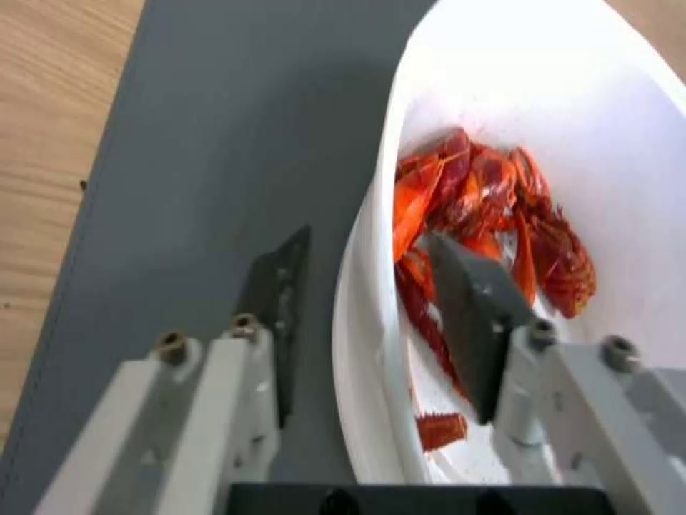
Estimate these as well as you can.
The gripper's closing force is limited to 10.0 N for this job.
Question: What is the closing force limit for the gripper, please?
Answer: 10.0 N

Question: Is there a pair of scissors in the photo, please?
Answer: No, there are no scissors in view.

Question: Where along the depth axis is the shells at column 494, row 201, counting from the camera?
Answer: Around 18.1 cm.

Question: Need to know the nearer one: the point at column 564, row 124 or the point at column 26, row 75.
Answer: The point at column 26, row 75 is the nearer one.

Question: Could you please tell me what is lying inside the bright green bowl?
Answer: The bowl is white; it holds red shell pieces.

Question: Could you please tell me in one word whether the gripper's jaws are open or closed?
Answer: Open

